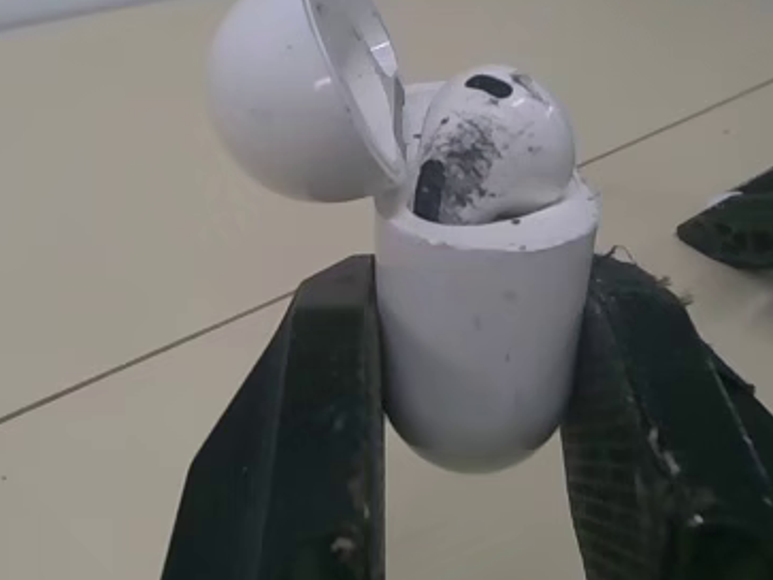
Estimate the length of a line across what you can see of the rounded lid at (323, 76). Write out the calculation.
Real size ≈ 1.8 cm
Edge pixels: (216, 127), (391, 44)
Size in the image = √((391 − 216)² + (127 − 44)²) = 194 px
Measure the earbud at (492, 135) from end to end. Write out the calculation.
Real size ≈ 1.4 cm
Edge pixels: (492, 67), (492, 220)
Size in the image = 220 − 67 = 153 px
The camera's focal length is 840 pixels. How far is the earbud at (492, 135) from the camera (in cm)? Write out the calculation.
Distance = focal length × real size ÷ size in the image = 840 × 1.4 ÷ 153 = 7.7 cm
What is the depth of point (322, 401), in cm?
6.5
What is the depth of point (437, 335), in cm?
7.4
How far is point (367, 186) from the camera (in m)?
0.073
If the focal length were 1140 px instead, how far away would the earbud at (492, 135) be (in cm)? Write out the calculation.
Distance = focal length × real size ÷ size in the image = 1140 × 1.4 ÷ 153 = 10.4 cm
